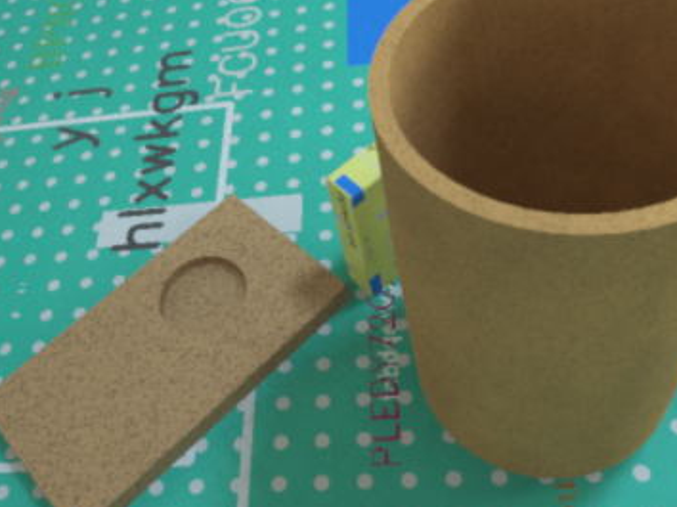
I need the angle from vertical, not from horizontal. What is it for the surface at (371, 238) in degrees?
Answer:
0
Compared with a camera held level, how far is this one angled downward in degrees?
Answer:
55
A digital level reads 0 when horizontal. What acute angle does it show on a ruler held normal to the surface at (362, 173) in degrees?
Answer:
89
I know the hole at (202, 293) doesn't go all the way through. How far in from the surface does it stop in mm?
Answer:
6
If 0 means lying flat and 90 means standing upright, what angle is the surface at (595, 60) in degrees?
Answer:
90
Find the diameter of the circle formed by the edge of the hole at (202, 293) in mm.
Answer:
37
